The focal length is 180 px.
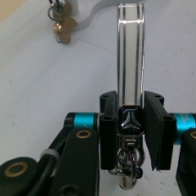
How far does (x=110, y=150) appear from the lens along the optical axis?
3.16 inches

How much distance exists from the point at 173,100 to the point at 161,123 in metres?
0.164

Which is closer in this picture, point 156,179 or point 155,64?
point 156,179

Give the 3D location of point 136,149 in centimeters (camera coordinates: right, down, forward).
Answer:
(2.1, 2.8, 9.3)

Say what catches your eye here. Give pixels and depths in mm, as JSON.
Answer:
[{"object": "dark metal clasp", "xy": [130, 119], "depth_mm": 95}, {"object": "keychain", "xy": [130, 73], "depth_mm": 94}]

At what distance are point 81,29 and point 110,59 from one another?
0.077 meters

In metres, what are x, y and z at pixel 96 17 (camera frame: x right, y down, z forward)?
(-0.002, -0.136, 0.300)

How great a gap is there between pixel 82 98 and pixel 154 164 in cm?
15.6

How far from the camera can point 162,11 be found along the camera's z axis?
0.998 feet

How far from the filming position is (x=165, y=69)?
244 mm

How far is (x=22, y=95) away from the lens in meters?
0.232

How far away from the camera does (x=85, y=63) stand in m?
0.253

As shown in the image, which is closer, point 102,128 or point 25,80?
point 102,128

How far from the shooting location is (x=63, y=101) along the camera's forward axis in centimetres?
22.6

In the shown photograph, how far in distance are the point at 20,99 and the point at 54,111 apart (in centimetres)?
4.7

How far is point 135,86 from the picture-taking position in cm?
9.4

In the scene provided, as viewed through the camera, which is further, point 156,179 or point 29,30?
point 29,30

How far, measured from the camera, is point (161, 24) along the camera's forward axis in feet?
0.949
